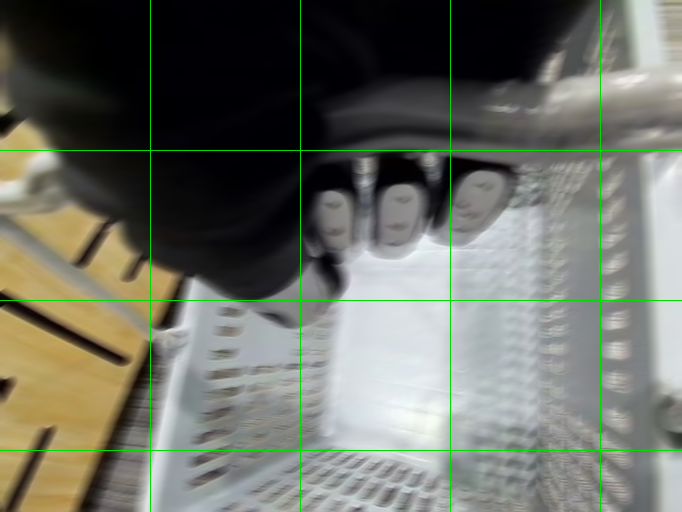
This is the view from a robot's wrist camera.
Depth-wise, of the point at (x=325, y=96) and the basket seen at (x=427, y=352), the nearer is the point at (x=325, y=96).
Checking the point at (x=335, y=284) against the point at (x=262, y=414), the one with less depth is the point at (x=335, y=284).
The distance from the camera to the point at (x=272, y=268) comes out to 0.075 metres.
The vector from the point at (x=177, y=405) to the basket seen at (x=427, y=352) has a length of 0.231 metres.
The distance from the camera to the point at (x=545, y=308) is 0.293 metres.
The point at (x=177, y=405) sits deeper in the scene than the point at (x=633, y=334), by 0.084 metres.
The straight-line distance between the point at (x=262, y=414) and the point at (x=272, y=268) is 0.235 metres.
